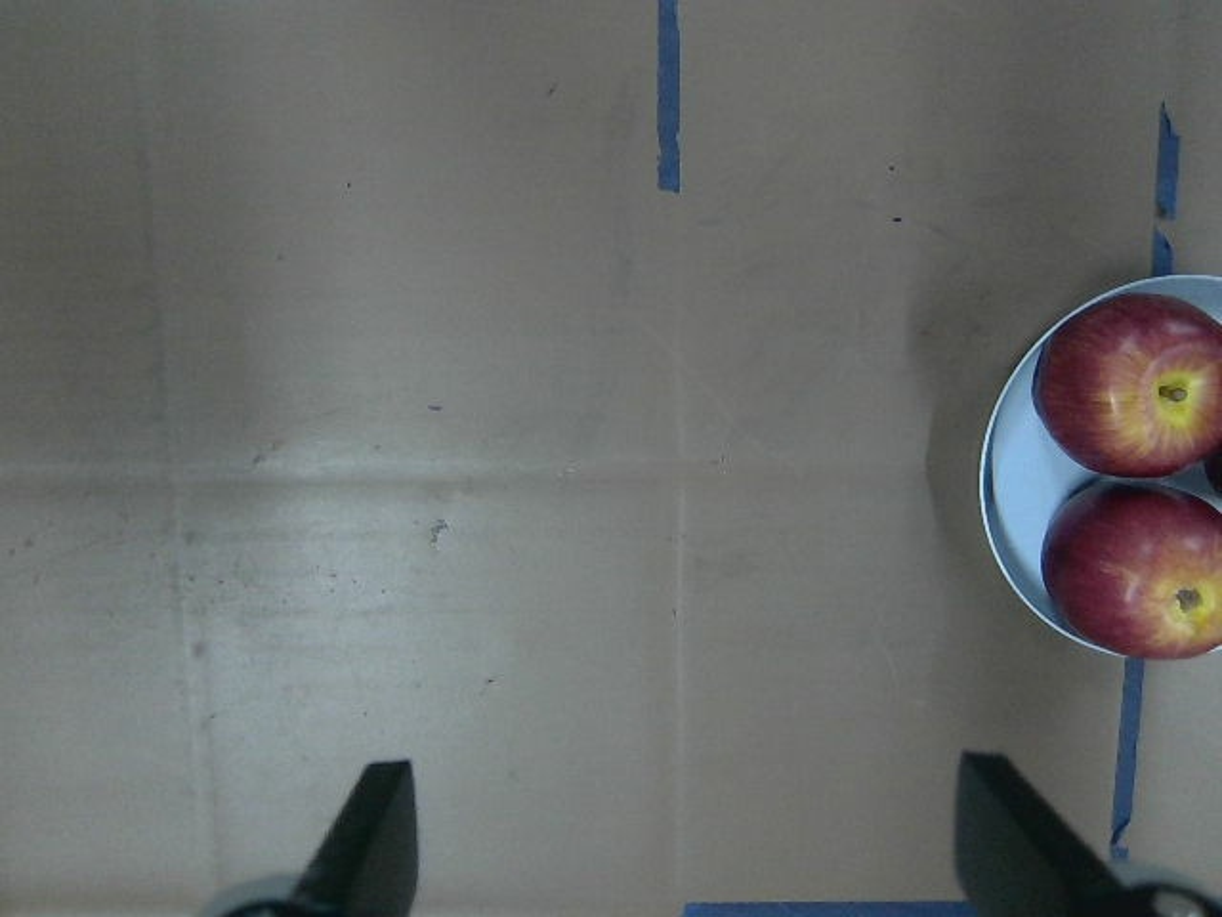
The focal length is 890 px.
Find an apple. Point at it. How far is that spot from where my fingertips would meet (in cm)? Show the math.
Where the fingertips would meet: pixel (680, 778), depth ~ 16.0 cm
Apple: pixel (1127, 392), depth ~ 36.1 cm
Ahead = object depth - fingertip depth = 36.1 - 16.0 = 20.1 cm
Right of the fingertips ~ 19.7 cm
Down from the fingertips ~ -8.5 cm
Straight-line distance = sqrt(ahead**2 + right**2 + down**2) = sqrt(20.1**2 + 19.7**2 + (-8.5)**2) = 29.4 cm
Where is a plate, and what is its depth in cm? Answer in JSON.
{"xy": [1028, 476], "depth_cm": 42.7}
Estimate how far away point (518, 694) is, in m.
0.453
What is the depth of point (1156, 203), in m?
0.418
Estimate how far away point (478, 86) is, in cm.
41.5
